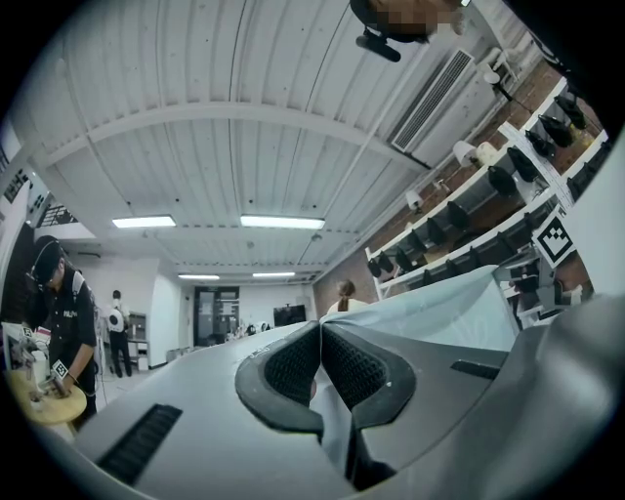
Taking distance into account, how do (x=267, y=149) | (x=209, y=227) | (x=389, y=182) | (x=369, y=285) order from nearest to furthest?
(x=267, y=149) → (x=389, y=182) → (x=209, y=227) → (x=369, y=285)

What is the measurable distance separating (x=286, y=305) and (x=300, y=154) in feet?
14.514

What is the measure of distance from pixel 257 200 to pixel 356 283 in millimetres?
2653

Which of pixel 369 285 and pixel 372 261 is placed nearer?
pixel 372 261

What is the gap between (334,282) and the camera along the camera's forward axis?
4324mm

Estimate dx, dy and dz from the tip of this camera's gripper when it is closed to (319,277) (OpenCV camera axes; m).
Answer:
(0.081, 0.925, 4.869)

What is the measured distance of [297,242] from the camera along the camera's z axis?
342.6 centimetres

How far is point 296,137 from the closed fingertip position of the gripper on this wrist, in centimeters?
175.3

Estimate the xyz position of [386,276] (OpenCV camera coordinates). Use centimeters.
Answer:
(119.5, 47.9, 240.3)

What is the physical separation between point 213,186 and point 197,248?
81.16 inches

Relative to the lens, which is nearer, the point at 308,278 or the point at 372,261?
the point at 372,261

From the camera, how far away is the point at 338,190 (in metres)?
1.977

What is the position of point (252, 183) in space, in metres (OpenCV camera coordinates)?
(-0.855, -0.876, 1.763)

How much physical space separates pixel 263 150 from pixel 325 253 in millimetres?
3162

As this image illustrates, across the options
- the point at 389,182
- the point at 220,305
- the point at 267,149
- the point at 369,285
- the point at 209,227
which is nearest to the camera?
the point at 267,149

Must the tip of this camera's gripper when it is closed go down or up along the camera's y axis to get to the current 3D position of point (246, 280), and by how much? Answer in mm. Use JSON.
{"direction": "down", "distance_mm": 973}

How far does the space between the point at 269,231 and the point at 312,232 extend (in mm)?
856

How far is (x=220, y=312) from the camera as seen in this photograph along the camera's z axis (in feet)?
13.401

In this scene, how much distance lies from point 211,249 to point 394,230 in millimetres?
3873

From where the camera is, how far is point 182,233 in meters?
2.150

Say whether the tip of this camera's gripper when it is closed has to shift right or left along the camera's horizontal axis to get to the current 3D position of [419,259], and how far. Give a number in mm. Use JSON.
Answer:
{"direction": "right", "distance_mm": 1097}

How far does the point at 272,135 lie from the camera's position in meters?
1.268

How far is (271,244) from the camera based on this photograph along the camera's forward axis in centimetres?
332.4

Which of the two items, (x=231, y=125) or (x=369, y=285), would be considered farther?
(x=369, y=285)

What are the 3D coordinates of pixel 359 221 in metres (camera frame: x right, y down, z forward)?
(0.883, -0.584, 2.965)

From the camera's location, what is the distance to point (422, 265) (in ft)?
4.492

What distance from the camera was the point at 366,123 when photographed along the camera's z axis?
1.275m
